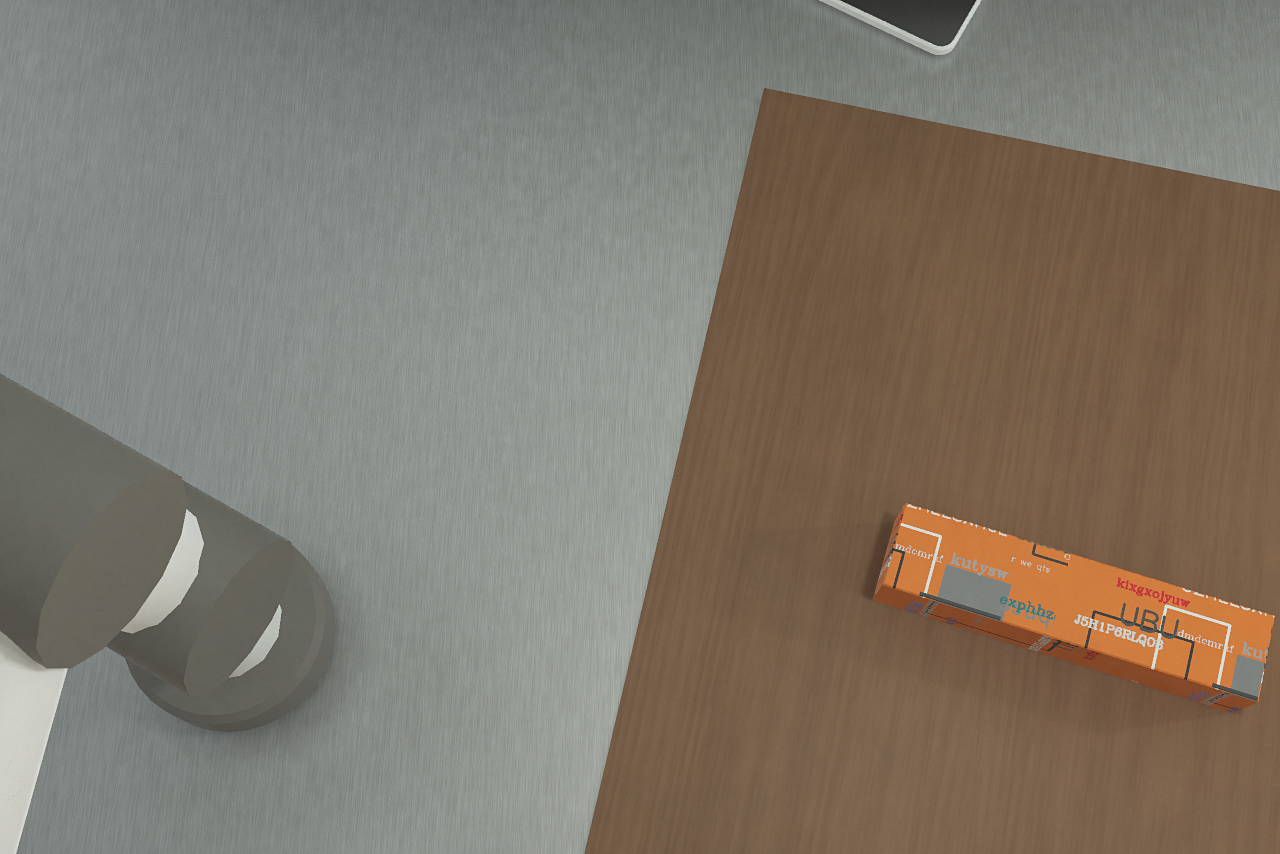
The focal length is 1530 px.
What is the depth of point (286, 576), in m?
0.717
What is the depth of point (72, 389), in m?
0.876
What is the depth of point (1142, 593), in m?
0.796
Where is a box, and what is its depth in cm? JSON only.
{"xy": [1075, 609], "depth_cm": 79.3}
